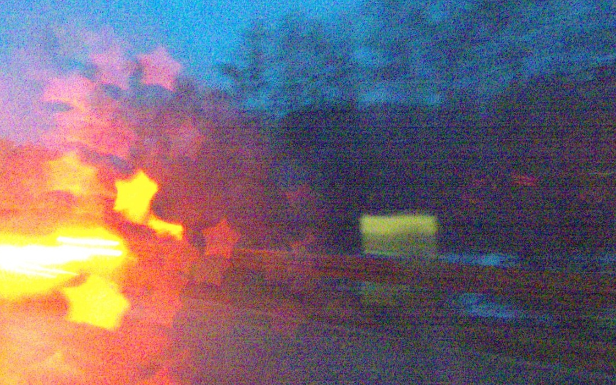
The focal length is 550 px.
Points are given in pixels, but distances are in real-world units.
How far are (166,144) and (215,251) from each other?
3295 centimetres

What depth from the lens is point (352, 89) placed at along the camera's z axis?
35.0m

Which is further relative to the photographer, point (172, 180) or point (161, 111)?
point (161, 111)

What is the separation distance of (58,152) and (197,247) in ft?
180

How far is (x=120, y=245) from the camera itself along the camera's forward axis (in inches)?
271

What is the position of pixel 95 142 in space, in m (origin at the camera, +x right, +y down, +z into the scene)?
(-19.23, -4.37, 50.37)

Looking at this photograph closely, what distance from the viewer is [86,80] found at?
160 ft

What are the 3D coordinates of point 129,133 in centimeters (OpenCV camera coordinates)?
(-1746, -563, 5434)

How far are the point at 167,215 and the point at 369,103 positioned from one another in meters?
17.9

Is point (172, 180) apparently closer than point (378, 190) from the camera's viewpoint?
No

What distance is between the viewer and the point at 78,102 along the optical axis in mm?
48440

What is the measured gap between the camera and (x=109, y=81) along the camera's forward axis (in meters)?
50.1

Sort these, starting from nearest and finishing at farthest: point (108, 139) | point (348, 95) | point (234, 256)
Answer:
point (234, 256) < point (348, 95) < point (108, 139)

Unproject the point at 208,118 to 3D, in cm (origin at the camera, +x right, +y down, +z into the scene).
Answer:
(-781, -566, 4355)

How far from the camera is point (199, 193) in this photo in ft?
153

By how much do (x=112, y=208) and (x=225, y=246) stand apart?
143ft

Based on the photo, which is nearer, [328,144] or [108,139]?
[328,144]

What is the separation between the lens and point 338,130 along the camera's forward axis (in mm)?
41282

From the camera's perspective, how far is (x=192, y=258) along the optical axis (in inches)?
366

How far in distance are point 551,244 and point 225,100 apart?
79.4ft

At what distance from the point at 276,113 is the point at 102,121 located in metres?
16.6

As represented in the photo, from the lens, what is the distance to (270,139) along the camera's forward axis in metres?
42.3

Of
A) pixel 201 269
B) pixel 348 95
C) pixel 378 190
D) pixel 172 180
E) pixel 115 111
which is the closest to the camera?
pixel 201 269
